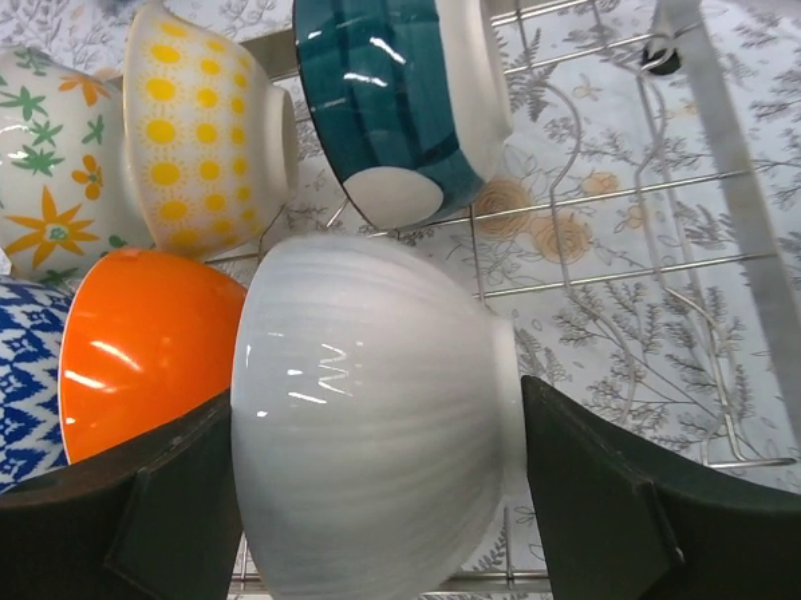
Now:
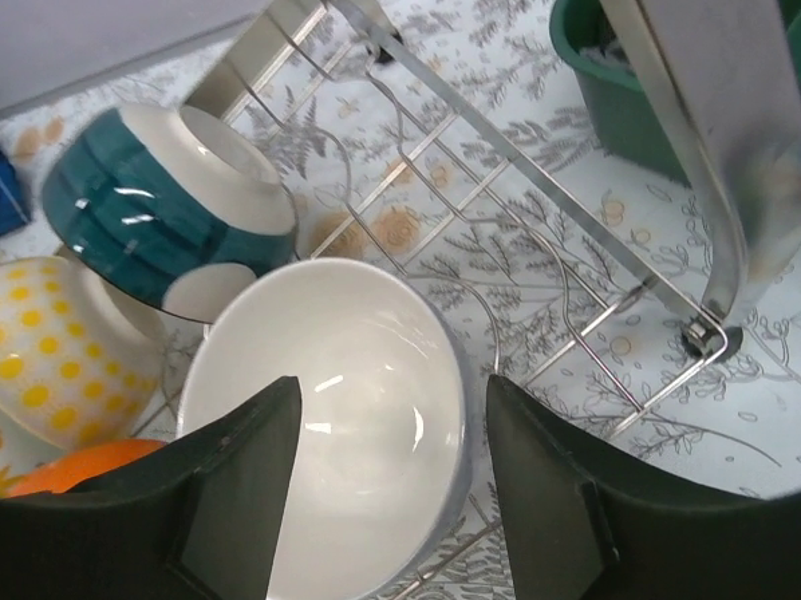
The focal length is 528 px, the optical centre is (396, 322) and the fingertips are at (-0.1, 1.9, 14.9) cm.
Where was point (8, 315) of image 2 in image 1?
[189, 80]
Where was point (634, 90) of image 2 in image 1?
out of view
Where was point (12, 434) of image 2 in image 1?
[110, 191]
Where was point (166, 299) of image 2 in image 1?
[354, 177]
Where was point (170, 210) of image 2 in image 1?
[415, 96]
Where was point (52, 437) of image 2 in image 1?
[152, 222]
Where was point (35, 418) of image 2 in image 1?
[150, 194]
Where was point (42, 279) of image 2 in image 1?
[235, 66]
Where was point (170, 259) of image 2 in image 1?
[388, 143]
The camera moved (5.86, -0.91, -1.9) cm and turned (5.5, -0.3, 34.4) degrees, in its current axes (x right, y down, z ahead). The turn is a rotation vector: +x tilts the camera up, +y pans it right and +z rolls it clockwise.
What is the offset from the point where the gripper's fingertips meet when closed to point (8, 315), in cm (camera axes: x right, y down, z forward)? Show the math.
Same point in image 1: (189, 80)
Lens distortion: small
With the camera's turn undone = (189, 80) rotated by (-5.5, 0.3, -34.4) degrees = (114, 288)
Shift in x = 114 − 8 = 106 px
Pixels from centre = 114 − 396 = -282 px
Depth = (focal length × move right − pixels from centre × move ahead) / shift = (528 × 5.86 − (-282) × (-1.9)) / 106 = (3094.08 − 535.8) / 106 = 2558.28 / 106 = 24.1 cm
Right of the camera ≈ -18.0 cm
Down from the camera ≈ -0.3 cm
From the fingertips = (right, down, depth) − fingertips = (-18.0, -0.3, 24.1) − (-0.1, 1.9, 14.9) = (-17.9, -2.2, 9.2) cm
Would the fingertips close on that exact spot? no
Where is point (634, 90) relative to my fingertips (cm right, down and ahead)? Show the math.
Same point in image 1: out of view, so can't triangulate
Depth ≈ 18.8 cm
Right of the camera ≈ 8.6 cm
Down from the camera ≈ -8.4 cm
From the fingertips = (right, down, depth) − fingertips = (8.6, -8.4, 18.8) − (-0.1, 1.9, 14.9) = (8.7, -10.3, 3.9) cm
Would the fingertips close on that exact spot? no
